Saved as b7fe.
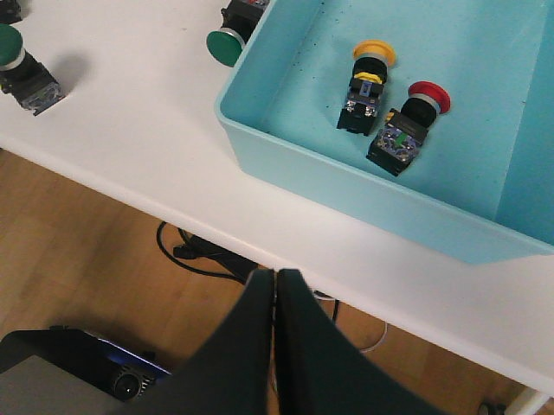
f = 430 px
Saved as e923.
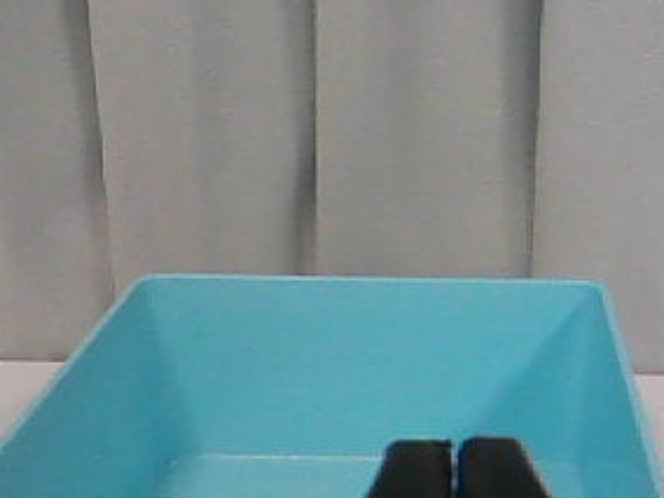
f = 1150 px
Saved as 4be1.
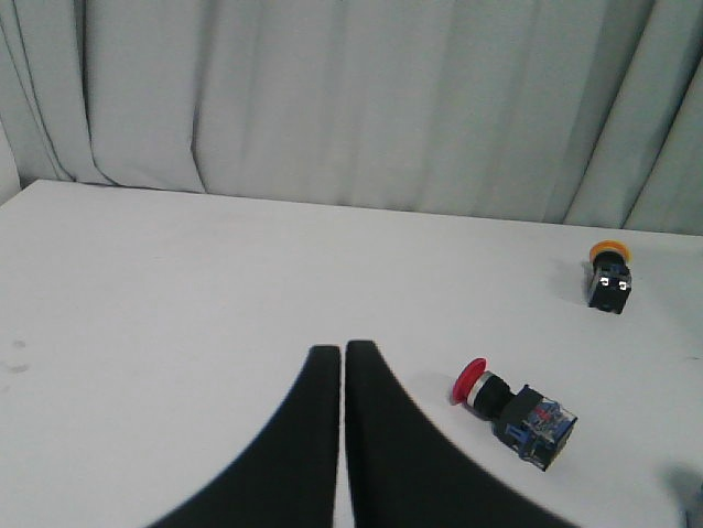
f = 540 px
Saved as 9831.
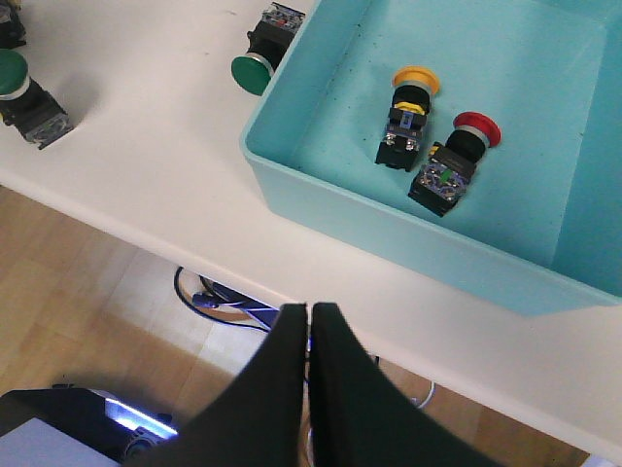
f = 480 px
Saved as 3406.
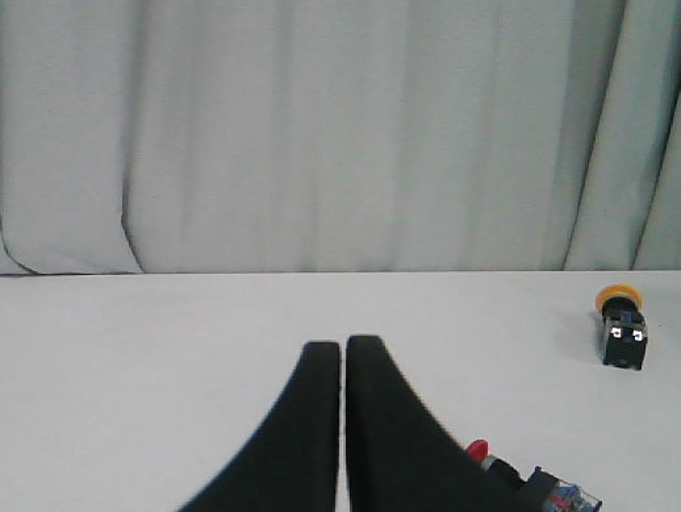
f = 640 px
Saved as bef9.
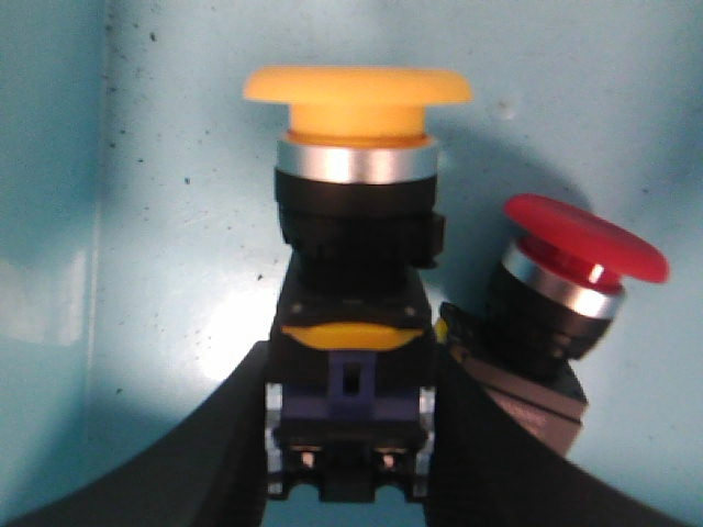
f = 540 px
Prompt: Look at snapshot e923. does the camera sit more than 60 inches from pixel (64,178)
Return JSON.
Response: {"answer": false}

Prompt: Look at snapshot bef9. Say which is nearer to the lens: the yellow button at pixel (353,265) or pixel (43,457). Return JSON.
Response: {"answer": "yellow button at pixel (353,265)"}

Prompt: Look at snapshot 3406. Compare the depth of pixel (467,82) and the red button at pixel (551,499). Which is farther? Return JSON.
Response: {"answer": "pixel (467,82)"}

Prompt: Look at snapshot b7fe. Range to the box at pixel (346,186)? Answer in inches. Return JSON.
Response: {"answer_in": 12}

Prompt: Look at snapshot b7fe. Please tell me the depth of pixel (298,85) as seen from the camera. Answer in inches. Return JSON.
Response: {"answer_in": 16}

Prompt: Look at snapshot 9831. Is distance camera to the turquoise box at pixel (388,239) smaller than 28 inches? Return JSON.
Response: {"answer": true}

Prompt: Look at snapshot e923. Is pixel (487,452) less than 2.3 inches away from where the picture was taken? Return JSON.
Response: {"answer": false}

